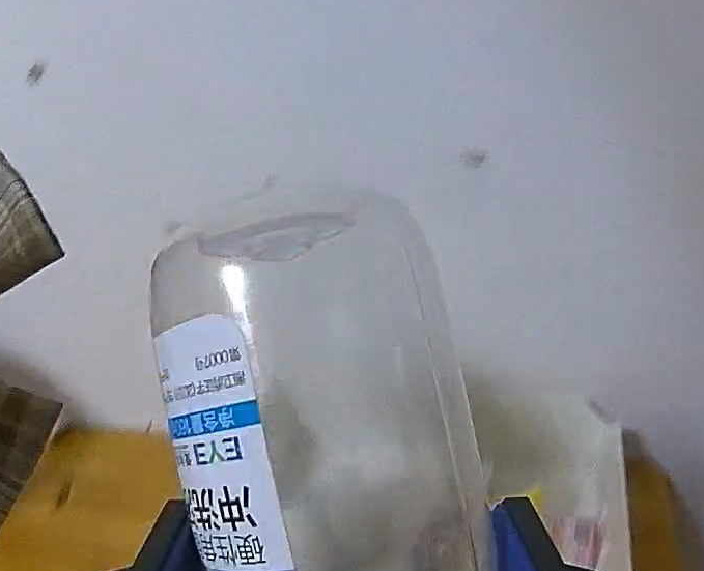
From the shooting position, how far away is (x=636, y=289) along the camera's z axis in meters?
0.408

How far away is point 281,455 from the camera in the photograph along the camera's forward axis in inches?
3.52

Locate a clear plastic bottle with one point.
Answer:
(342,445)

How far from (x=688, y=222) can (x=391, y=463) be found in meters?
0.363

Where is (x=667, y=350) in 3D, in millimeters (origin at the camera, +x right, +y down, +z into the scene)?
(229, 45, 423)

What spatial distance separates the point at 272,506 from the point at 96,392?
559mm

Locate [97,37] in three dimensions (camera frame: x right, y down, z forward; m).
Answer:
(-0.181, -0.181, 0.410)

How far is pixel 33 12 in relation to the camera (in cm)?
40.9

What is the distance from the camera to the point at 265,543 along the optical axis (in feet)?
0.290

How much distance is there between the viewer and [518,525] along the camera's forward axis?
0.096m

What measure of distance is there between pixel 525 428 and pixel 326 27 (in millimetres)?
328

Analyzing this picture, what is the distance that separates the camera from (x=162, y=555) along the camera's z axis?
0.290ft

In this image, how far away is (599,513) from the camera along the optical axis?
0.440 meters

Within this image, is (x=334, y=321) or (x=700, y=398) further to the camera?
(x=700, y=398)

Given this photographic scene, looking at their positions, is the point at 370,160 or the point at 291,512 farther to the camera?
the point at 370,160

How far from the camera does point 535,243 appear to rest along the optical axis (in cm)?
41.2

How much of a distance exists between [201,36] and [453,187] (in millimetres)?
195

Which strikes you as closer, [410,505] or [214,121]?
[410,505]
